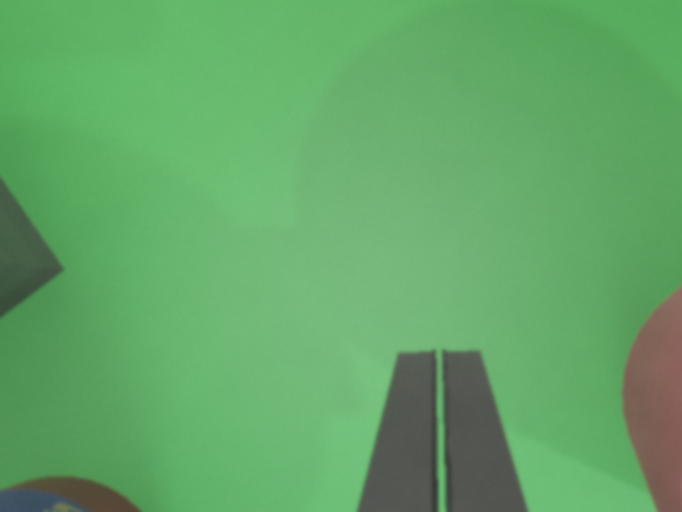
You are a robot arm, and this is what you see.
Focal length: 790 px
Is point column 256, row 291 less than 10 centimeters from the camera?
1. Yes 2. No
2
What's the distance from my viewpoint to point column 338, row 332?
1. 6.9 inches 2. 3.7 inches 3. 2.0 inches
1
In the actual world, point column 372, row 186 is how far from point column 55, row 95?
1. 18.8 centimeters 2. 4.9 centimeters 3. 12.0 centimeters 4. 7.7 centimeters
4
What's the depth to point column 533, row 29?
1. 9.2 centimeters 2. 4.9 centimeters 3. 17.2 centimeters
3
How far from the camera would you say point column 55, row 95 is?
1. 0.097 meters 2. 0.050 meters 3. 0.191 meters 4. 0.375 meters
3
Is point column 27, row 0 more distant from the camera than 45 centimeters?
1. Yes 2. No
2
